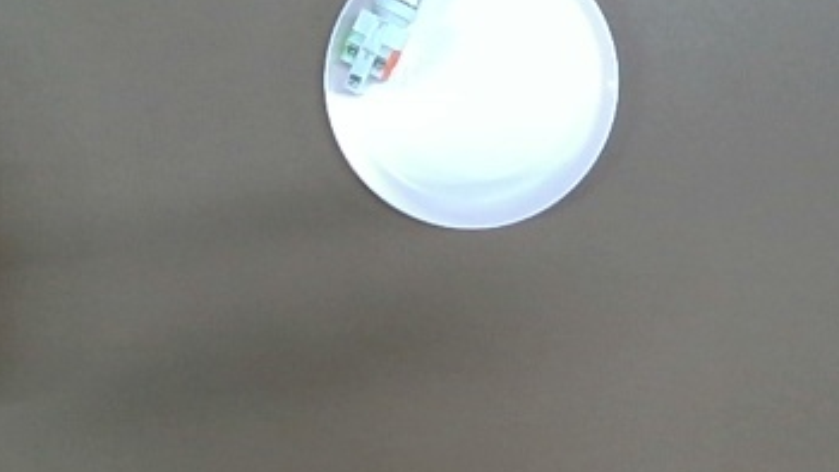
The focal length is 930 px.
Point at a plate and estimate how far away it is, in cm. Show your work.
Location: (487, 125)
Edges: (324, 81), (617, 81)
Apparent span = 617 - 324 = 293 px
Real span: about 18.5 cm
Depth = focal length * real span / apparent span = 930 * 18.5 / 293 = 58.7 cm
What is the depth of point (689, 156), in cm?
60.3
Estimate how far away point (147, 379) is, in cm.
62.8
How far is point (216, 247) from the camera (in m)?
0.62
